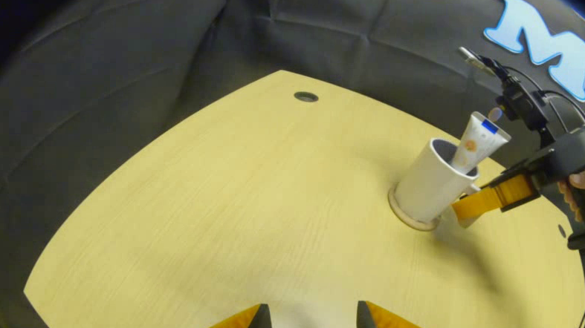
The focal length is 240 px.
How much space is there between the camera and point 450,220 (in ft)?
1.105

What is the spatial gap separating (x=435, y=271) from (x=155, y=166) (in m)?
0.461

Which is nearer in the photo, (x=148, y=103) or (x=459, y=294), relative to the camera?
(x=459, y=294)

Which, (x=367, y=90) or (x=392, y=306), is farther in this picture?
(x=367, y=90)

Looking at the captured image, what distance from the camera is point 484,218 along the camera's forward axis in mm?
351

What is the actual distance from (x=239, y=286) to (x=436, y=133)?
2.117ft

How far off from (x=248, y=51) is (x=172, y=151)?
65.0 cm

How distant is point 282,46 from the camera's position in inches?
29.68

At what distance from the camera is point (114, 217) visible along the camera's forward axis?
0.831 feet

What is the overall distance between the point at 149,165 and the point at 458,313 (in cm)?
53.0

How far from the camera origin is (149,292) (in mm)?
189

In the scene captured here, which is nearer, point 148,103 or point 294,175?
point 294,175

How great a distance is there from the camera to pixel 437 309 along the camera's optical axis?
20.8 cm

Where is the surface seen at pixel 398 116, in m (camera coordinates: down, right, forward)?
(-0.159, 0.284, 0.602)

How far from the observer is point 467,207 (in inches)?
9.76

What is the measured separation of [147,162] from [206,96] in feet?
2.373

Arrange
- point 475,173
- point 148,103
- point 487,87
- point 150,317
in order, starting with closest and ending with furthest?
point 150,317
point 475,173
point 487,87
point 148,103

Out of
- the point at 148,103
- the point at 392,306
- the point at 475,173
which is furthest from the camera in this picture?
the point at 148,103

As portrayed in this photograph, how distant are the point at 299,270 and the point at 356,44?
2.378 ft

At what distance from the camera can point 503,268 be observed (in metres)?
0.260

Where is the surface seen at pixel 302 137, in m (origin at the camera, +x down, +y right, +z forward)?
(-0.057, 0.017, 0.442)

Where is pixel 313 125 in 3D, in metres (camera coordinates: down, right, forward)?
(-0.090, 0.041, 0.482)

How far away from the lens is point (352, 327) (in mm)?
191
